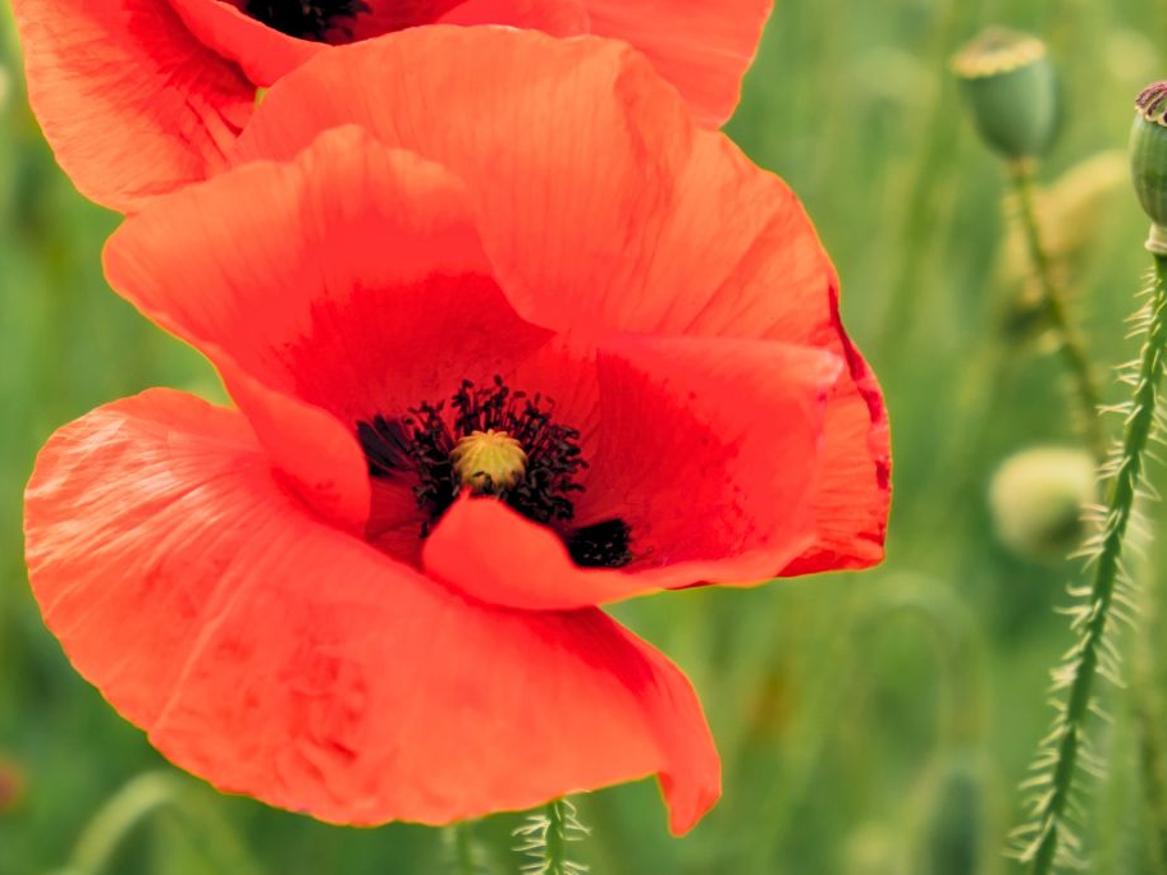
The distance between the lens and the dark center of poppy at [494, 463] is 259 mm.
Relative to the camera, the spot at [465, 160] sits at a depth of 248 mm.
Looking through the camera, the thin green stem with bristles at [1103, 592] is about 255 mm away.
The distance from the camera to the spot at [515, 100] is 245 mm.
